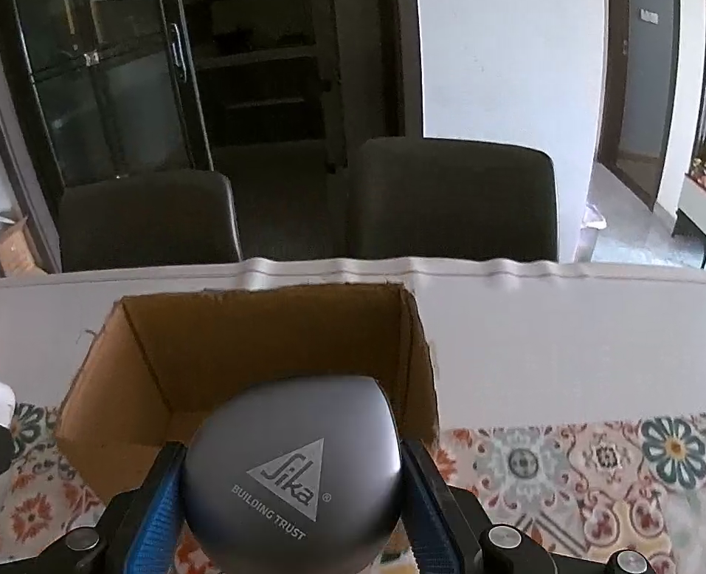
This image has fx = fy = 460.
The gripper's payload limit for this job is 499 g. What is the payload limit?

The payload limit is 499 g.

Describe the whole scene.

A gripper with blue pads holds a smooth grey object marked "Sika" and "Building Trust" near an open cardboard box. The table has a pale covering with a colourful floral tile pattern along the near side. Two dark chairs stand behind it, with a glass-fronted door or cabinet, a white wall and a doorway beyond.

Estimate the distance that separates the dark grey rounded case at pixel (292, 482) and the box at pixel (137, 371). In centimeters, please. A rough figure will do. Leave out the unit.

30

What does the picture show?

A gripper holds a dark grey rounded object with a Sika logo in front of an open cardboard box on a table.

